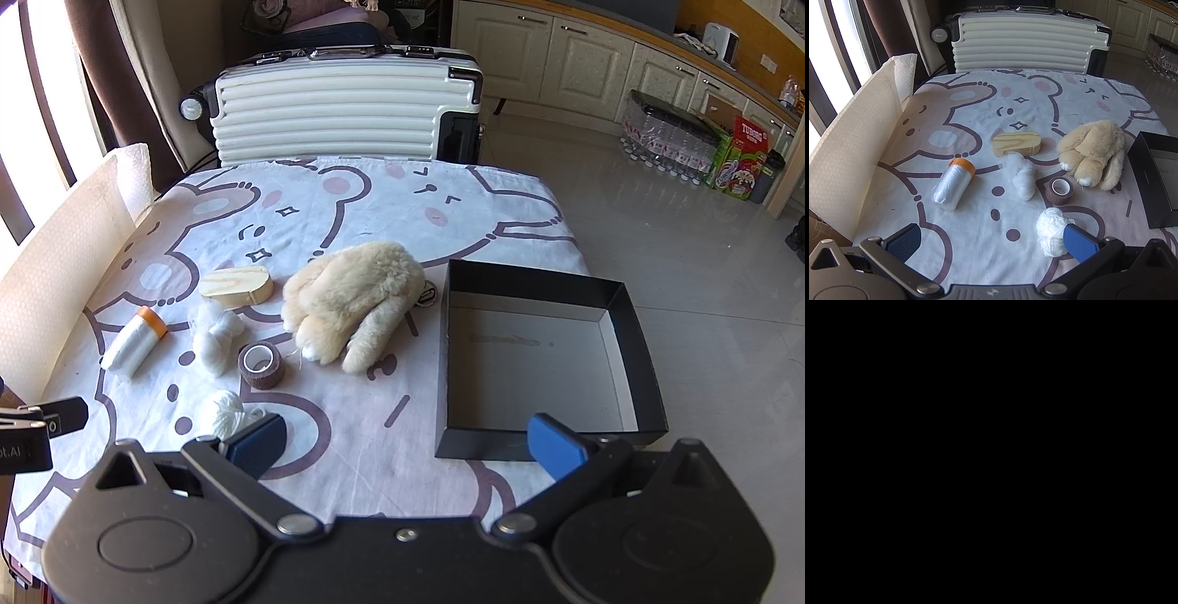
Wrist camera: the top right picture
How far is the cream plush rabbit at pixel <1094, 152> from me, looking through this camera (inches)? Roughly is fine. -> The camera is 13in from the cream plush rabbit at pixel <1094, 152>.
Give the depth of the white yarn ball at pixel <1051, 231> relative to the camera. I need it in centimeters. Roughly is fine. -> Approximately 27cm.
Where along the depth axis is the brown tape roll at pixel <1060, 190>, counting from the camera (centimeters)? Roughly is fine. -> Looks like 35cm.
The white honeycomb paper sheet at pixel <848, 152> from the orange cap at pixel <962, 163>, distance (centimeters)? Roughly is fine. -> I'd say 21cm.
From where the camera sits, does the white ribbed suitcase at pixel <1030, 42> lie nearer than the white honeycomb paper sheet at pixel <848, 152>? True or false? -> false
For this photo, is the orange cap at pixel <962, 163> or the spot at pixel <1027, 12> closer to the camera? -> Closer: the orange cap at pixel <962, 163>
